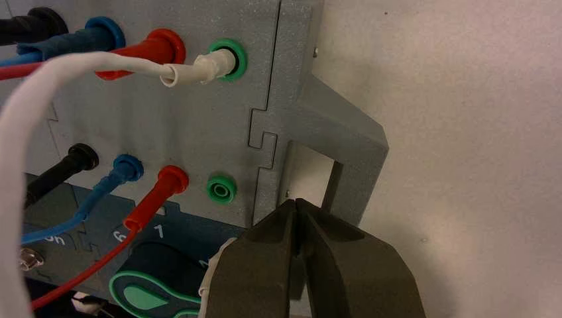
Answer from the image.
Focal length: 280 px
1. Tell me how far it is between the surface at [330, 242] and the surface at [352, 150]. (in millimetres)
roughly 42 millimetres
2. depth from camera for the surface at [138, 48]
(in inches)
It's 3.5 inches away.
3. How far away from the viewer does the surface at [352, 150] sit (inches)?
The surface at [352, 150] sits about 4.5 inches away.
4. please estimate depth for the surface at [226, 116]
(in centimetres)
Roughly 11.4 centimetres.
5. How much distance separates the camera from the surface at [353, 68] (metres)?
0.189 metres or so.
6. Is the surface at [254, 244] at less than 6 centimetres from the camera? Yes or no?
No.
